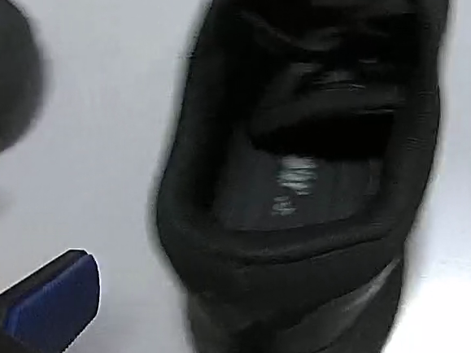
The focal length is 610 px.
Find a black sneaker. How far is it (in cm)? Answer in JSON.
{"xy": [304, 134], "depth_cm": 25.1}
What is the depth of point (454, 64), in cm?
32.2
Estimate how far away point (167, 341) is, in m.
0.26
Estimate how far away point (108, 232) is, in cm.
29.8
